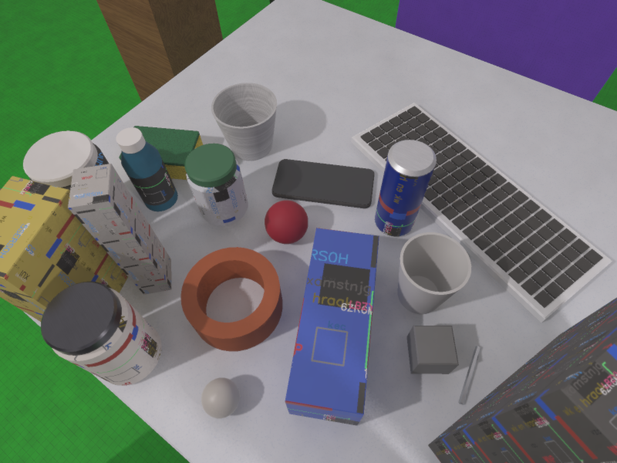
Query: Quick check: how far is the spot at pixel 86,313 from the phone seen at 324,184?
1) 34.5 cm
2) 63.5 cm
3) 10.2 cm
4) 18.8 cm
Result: 1) 34.5 cm
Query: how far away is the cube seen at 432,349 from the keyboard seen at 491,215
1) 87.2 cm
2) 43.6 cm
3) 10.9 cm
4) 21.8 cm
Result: 4) 21.8 cm
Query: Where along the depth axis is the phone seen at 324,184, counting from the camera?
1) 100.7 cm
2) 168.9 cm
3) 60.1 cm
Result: 3) 60.1 cm
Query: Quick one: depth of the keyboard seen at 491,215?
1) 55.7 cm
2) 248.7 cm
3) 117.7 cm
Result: 1) 55.7 cm
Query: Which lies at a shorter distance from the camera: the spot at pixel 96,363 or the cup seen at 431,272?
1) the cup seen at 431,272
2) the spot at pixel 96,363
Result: 2) the spot at pixel 96,363
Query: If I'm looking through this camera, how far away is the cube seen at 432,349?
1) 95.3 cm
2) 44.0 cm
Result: 2) 44.0 cm
